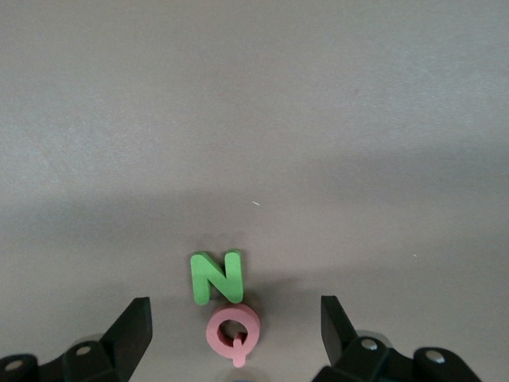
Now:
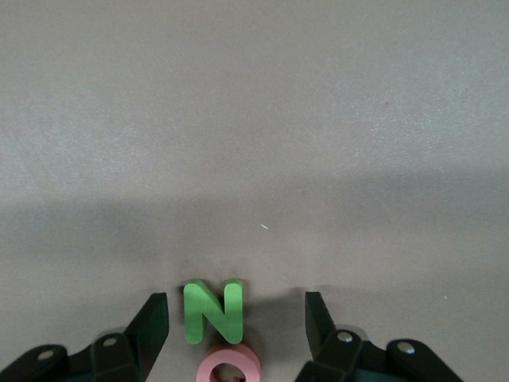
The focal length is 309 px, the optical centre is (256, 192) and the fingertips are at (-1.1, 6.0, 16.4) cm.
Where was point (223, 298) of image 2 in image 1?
[224, 266]
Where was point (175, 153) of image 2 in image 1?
[175, 145]
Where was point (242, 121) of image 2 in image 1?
[232, 113]
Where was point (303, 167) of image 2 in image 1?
[287, 150]
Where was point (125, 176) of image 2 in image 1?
[134, 166]
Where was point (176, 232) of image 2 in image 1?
[181, 212]
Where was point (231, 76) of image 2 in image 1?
[220, 74]
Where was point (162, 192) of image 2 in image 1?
[167, 178]
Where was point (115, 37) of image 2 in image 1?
[117, 45]
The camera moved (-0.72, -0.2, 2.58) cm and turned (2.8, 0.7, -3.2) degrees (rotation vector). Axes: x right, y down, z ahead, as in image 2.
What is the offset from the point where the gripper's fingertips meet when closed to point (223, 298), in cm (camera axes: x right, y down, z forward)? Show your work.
Same point in image 1: (224, 266)
Lens distortion: small
With the camera's turn undone = (224, 266) rotated by (-2.8, -0.7, 3.2) degrees = (215, 280)
Disparity in y = 280 - 298 = -18 px
Pixels from centre = 280 - 192 = 88 px
Depth = (focal length × move down - pixels from centre × move ahead) / disparity = (309 × (-0.2) - 88 × 2.58) / (-18) = (-61.8 - 227.04) / (-18) = -288.84 / (-18) = 16.0 cm
Right of the camera = (x - centre x) × depth / focal length = (223 - 256) × 16.0 / 309 = -1.7 cm
Down from the camera = (y - centre y) × depth / focal length = (298 - 192) × 16.0 / 309 = 5.5 cm
From the fingertips = (right, down, depth) - fingertips = (-1.7, 5.5, 16.0) - (-1.1, 6.0, 16.4) = (-0.6, -0.5, -0.4) cm
Would the fingertips close on that exact spot? yes
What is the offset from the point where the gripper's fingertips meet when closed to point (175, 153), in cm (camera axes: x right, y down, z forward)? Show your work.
Same point in image 1: (175, 145)
Lens distortion: small
With the camera's turn undone = (175, 145) rotated by (-2.8, -0.7, 3.2) degrees = (174, 156)
Disparity in y = 156 - 153 = 3 px, too small to triangulate
Depth by eye ≈ 15.9 cm
Right of the camera = (x - centre x) × depth / focal length = (175 - 256) × 15.9 / 309 = -4.2 cm
Down from the camera = (y - centre y) × depth / focal length = (153 - 192) × 15.9 / 309 = -2.0 cm
From the fingertips = (right, down, depth) - fingertips = (-4.2, -2.0, 15.9) - (-1.1, 6.0, 16.4) = (-3.1, -8.0, -0.5) cm
Would the fingertips close on that exact spot? no
